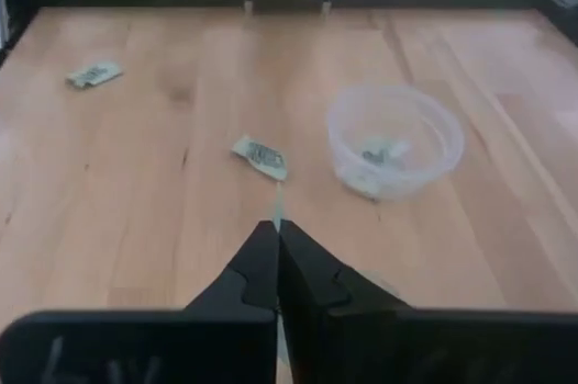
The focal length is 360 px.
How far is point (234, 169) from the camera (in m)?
0.322
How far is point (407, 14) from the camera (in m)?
0.497
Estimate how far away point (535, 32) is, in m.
0.473
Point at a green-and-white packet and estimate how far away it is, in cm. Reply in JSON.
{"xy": [266, 159], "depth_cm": 32.5}
